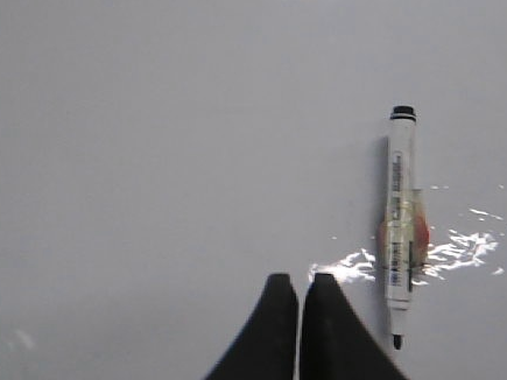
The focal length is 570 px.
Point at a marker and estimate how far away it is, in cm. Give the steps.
Location: (399, 210)
Edges: (398, 349), (401, 106)
Apparent span = √((401 − 398)² + (349 − 106)²) = 243 px
True span ≈ 13.7 cm
Distance from the camera = focal length × true span ÷ apparent span = 570 × 13.7 ÷ 243 = 32.1 cm
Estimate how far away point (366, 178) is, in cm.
35.2
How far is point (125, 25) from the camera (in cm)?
36.2
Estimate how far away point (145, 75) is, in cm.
35.6
